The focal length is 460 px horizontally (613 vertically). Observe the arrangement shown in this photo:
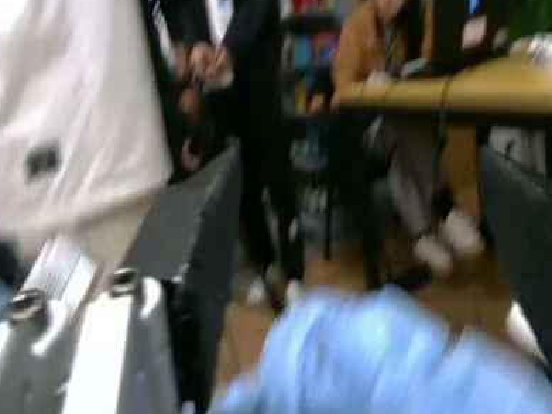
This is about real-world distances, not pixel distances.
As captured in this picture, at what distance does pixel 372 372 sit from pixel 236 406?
0.091 m

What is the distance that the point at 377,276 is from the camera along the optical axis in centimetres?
189.3

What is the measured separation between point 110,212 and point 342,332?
44.6 cm

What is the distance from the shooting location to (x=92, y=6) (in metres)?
0.590

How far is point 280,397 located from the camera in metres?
0.255

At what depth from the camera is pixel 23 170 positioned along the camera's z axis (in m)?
0.581

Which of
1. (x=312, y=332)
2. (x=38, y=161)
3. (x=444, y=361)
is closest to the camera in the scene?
(x=444, y=361)

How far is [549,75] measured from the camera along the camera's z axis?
1.124m

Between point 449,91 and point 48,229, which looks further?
point 449,91

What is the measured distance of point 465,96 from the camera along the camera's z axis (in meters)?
1.190

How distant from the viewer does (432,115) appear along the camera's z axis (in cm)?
132.5

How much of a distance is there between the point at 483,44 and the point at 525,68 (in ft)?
0.900

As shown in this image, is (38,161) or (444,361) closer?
(444,361)

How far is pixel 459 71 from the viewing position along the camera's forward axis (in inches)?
58.60

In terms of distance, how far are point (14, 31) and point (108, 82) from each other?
11.0cm

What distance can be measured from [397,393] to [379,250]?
5.683 feet

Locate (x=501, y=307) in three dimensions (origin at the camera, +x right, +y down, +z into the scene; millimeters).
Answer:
(902, 300, 1766)

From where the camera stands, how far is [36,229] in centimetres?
59.1

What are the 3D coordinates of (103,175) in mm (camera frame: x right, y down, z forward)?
(-215, -30, 596)

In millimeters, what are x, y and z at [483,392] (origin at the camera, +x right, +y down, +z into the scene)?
(90, 60, 194)

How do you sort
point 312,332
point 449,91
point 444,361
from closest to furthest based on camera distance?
point 444,361 → point 312,332 → point 449,91

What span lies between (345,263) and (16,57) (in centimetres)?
196.3

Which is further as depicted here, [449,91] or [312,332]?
[449,91]
